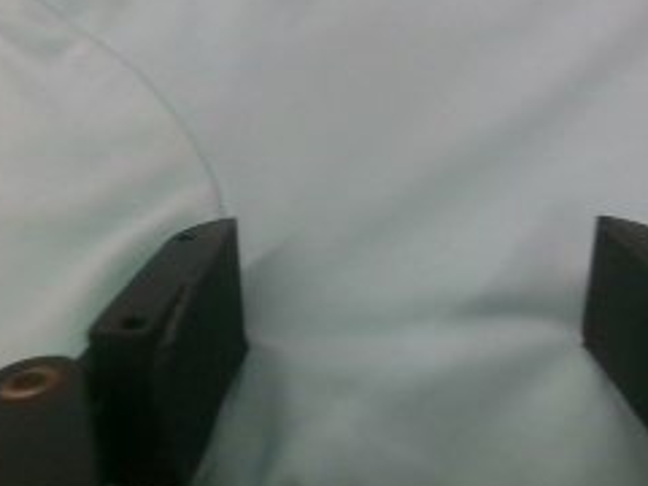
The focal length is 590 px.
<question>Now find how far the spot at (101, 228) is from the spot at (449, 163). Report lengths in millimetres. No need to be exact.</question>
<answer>74 mm</answer>
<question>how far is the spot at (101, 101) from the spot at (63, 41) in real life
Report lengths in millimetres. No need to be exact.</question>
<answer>23 mm</answer>
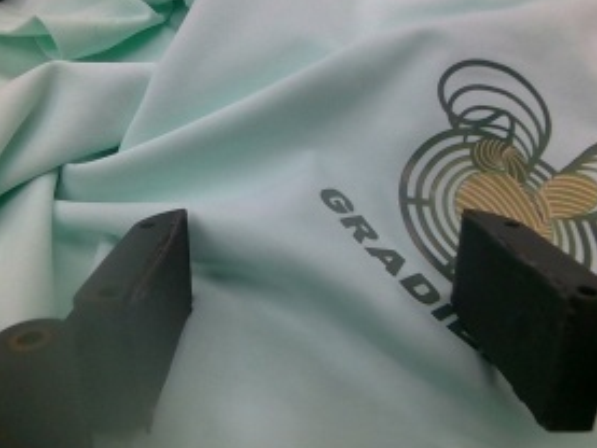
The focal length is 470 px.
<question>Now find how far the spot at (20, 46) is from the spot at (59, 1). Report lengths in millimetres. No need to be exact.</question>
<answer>21 mm</answer>
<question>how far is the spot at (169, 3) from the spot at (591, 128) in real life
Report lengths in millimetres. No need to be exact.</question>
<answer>140 mm</answer>
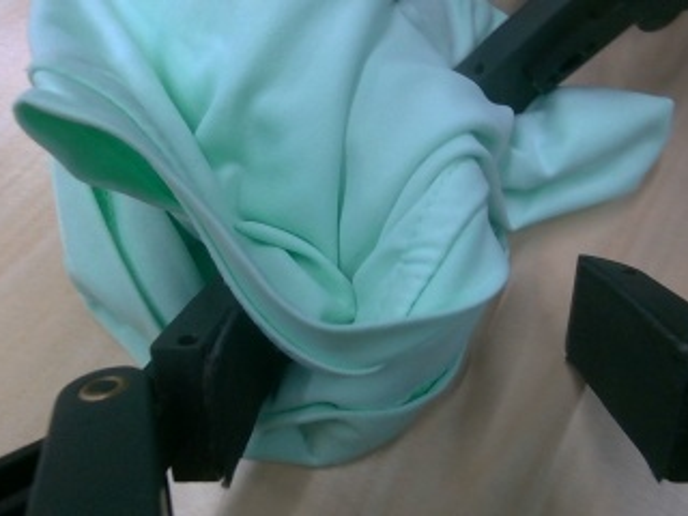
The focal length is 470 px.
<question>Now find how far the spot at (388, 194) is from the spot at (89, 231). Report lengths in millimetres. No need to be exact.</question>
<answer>58 mm</answer>
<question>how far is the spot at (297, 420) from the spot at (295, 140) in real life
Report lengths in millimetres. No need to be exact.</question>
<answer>51 mm</answer>
